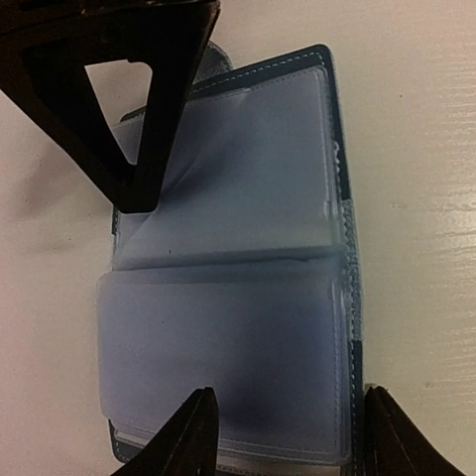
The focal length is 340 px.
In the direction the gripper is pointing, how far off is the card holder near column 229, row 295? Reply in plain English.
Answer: The gripper's remaining advance to be level with the card holder near column 229, row 295 is 2.3 cm.
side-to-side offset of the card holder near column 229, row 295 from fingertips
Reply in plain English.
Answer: I need to move sideways to line up with the card holder near column 229, row 295, and the move is 1.8 cm left.
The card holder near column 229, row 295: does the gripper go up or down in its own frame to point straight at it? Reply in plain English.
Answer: In the end effector's frame, the vertical direction toward the card holder near column 229, row 295 is up.
